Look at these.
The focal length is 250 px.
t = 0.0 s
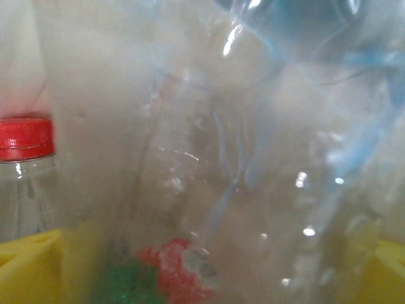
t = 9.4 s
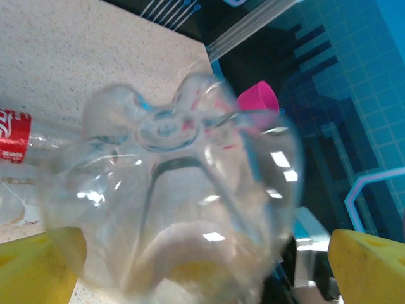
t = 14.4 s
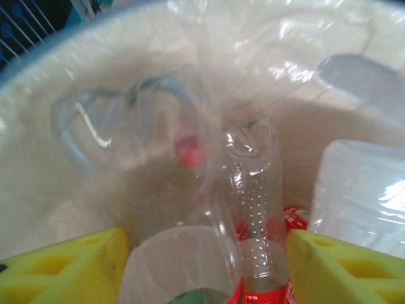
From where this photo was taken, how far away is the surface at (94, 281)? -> 0.068 meters.
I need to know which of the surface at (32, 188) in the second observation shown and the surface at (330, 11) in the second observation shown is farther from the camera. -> The surface at (330, 11) in the second observation shown.
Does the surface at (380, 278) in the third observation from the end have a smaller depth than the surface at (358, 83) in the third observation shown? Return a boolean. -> True
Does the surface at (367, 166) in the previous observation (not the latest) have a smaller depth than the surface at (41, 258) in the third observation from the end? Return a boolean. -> False
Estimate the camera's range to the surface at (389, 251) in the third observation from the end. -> 0.072 meters.
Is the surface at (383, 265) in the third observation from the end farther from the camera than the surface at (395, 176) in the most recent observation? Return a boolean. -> False
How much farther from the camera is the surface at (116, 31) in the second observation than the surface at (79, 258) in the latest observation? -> 0.432 meters.
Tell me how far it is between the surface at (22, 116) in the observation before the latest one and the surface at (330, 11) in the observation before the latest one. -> 0.668 meters.
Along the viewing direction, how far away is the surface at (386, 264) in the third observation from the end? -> 0.065 meters.
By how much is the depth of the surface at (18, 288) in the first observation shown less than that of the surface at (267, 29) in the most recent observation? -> 0.057 meters.
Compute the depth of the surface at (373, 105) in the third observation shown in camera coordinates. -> 0.137 meters.
